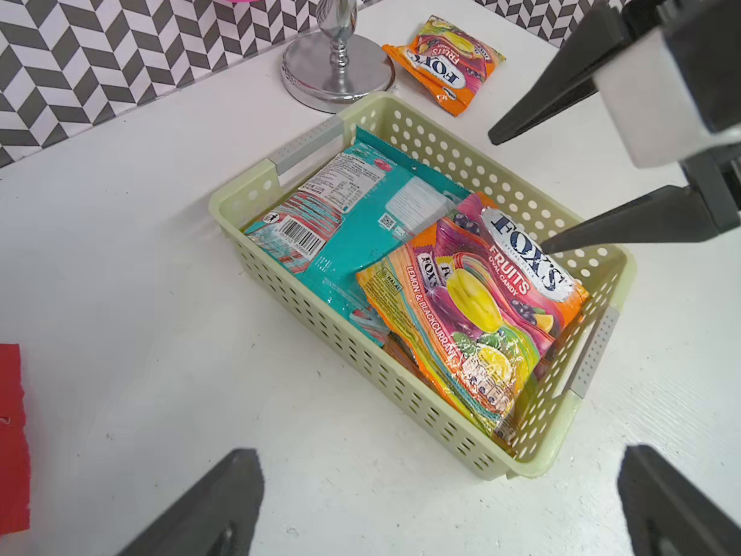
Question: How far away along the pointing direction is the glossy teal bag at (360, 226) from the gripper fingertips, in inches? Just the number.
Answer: 9.6

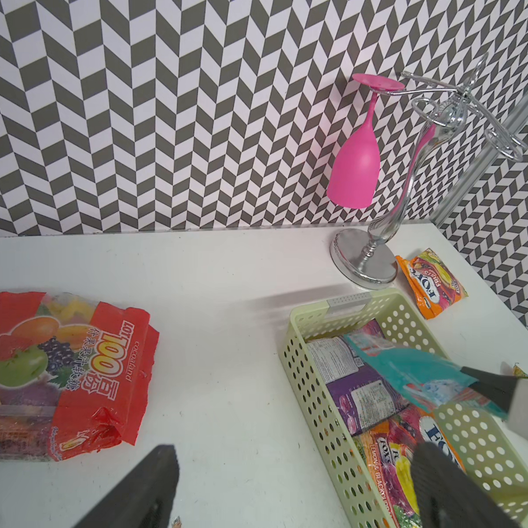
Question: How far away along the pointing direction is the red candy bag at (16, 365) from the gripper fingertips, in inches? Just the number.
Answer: 5.6

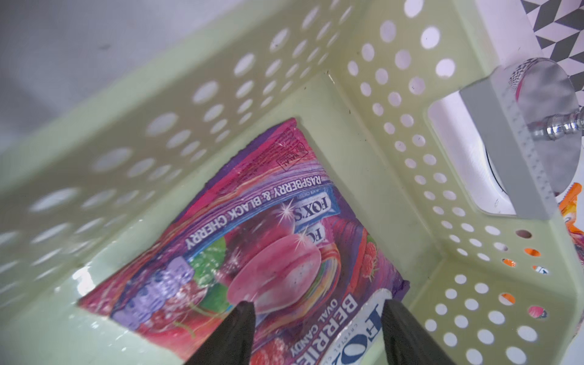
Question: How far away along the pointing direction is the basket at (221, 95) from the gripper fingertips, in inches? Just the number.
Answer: 0.9

